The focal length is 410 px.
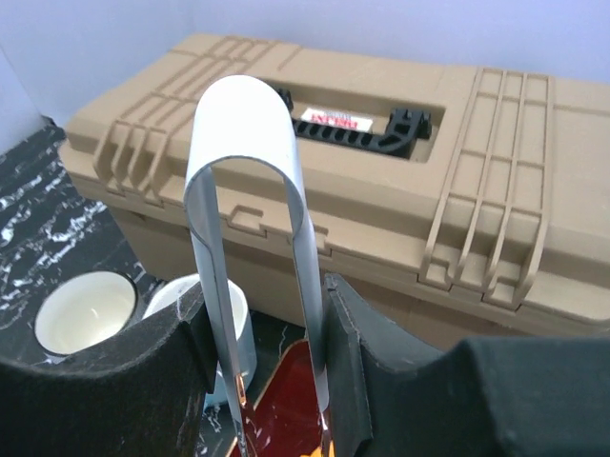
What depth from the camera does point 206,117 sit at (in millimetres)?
74

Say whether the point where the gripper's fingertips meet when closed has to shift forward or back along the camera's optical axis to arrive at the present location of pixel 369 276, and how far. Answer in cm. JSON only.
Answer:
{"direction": "forward", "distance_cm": 12.9}

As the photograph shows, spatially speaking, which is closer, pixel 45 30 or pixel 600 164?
pixel 600 164

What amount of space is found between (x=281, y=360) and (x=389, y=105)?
248mm

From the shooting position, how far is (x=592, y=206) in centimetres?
24.0

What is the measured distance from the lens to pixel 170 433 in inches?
2.98

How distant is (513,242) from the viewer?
0.773 feet

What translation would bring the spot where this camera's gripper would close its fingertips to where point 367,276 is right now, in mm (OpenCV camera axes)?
(53, 13, 130)

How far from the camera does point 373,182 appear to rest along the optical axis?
26.1 centimetres

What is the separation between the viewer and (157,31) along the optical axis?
0.56 metres

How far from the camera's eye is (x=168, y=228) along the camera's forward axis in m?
0.38

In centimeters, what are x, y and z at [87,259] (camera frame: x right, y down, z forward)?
(-27.6, 3.9, 51.3)

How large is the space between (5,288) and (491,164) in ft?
1.77

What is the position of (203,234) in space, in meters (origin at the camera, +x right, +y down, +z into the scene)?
(-0.021, 0.001, 0.085)

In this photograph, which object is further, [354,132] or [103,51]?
[103,51]

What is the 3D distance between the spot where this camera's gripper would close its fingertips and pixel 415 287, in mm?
144

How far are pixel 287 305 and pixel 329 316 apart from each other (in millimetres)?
290

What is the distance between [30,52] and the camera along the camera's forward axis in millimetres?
679

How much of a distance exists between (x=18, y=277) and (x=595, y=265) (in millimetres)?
578

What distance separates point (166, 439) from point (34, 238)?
1.897ft

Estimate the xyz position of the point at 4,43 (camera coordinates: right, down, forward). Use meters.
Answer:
(-0.513, -0.316, 0.686)

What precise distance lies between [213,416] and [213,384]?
294 millimetres

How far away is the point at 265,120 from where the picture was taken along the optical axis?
7.6 cm

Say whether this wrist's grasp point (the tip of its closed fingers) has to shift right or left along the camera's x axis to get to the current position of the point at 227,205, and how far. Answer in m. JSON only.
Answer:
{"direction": "left", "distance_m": 0.044}

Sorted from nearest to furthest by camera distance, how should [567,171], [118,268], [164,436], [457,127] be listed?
1. [164,436]
2. [567,171]
3. [457,127]
4. [118,268]

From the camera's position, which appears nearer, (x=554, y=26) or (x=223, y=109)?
(x=223, y=109)

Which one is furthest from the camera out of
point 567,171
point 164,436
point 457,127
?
point 457,127
